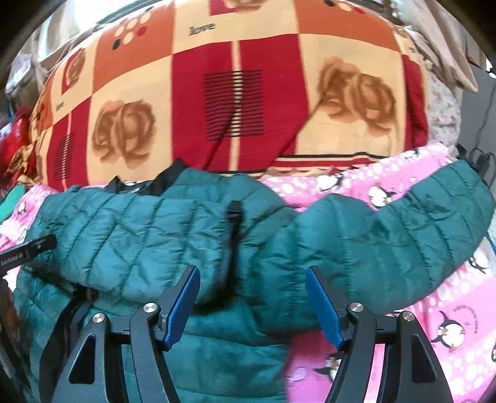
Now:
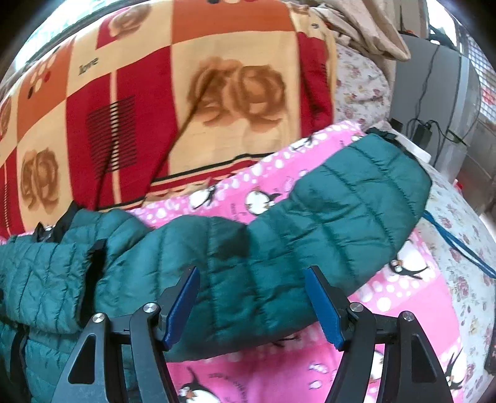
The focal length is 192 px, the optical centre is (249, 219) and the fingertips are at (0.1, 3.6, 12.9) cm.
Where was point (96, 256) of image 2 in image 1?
[235, 217]
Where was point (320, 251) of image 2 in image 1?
[433, 241]
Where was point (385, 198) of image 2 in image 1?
[470, 210]
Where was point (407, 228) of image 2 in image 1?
[481, 234]
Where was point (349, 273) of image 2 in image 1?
[451, 259]
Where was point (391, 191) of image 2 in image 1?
[474, 206]
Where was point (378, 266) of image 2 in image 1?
[465, 258]
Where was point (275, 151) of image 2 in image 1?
[388, 156]
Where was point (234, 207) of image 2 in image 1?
[360, 196]
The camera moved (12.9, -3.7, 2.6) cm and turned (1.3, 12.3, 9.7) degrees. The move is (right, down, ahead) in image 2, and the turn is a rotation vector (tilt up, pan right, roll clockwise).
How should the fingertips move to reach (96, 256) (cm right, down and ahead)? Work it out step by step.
Match in image 1: (235, 217)
Lens distortion: too large to triangulate
Depth ≈ 17.6 cm
Right of the camera ≈ -18.7 cm
Down from the camera ≈ 4.5 cm
From the fingertips = (right, down, depth) - fingertips = (-18.7, 4.5, 17.6) - (0.1, 3.6, 12.9) = (-18.8, 0.9, 4.7) cm
If I closed now, would that point be between the fingertips? no
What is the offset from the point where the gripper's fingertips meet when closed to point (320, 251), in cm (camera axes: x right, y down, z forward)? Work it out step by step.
Match in image 1: (433, 241)
Lens distortion: too large to triangulate
Depth ≈ 17.8 cm
Right of the camera ≈ 6.9 cm
Down from the camera ≈ 3.1 cm
From the fingertips = (right, down, depth) - fingertips = (6.9, 3.1, 17.8) - (0.1, 3.6, 12.9) = (6.8, -0.5, 4.9) cm
If I closed now, would that point be between the fingertips? no
